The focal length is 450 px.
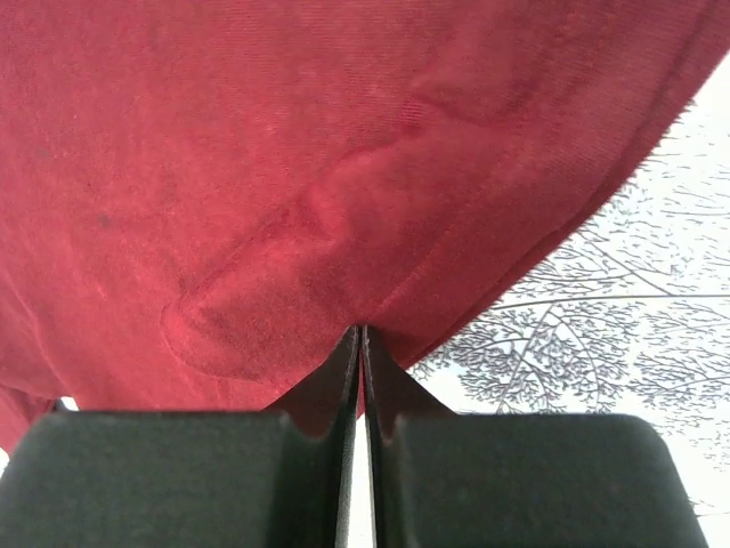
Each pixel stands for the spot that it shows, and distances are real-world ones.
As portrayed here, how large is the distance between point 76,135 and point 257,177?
0.082m

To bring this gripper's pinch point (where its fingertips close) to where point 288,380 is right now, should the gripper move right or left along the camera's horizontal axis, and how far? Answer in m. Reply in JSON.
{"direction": "left", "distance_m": 0.028}

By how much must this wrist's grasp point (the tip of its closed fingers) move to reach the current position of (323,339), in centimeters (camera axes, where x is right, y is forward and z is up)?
(-1.3, 0.7, -0.2)

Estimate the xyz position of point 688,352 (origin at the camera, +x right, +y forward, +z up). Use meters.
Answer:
(0.081, 0.111, -0.018)

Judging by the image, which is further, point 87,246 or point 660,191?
point 87,246

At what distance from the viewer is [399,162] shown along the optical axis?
11.4 cm

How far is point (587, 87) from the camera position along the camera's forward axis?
9.1 cm

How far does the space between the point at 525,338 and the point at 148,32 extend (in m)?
0.141

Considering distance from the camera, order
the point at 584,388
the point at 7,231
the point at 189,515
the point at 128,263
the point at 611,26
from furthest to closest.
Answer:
the point at 7,231 → the point at 128,263 → the point at 584,388 → the point at 611,26 → the point at 189,515

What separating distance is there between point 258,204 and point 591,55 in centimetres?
9.9

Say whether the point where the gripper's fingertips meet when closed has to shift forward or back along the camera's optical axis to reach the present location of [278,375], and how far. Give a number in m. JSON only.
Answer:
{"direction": "forward", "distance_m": 0.021}

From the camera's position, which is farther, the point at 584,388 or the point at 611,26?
the point at 584,388

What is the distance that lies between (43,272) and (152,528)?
238mm

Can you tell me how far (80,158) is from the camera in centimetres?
17.1

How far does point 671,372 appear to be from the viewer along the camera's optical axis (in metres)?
0.115

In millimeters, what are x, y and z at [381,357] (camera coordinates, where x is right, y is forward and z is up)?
(4, 113, -20)

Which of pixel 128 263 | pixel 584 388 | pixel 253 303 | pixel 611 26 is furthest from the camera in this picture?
pixel 128 263

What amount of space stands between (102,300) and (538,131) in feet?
0.659

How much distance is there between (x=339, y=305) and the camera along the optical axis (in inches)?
5.74

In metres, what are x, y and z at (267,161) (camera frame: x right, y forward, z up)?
(-0.029, 0.134, 0.035)

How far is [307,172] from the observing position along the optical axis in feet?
0.426

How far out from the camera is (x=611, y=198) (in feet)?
0.332

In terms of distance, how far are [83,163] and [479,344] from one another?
16.1 centimetres

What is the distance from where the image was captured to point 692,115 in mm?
88

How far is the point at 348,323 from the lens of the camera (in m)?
0.149

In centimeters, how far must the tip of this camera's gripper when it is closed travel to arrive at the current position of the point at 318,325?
1.5

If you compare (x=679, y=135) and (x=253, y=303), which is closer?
(x=679, y=135)
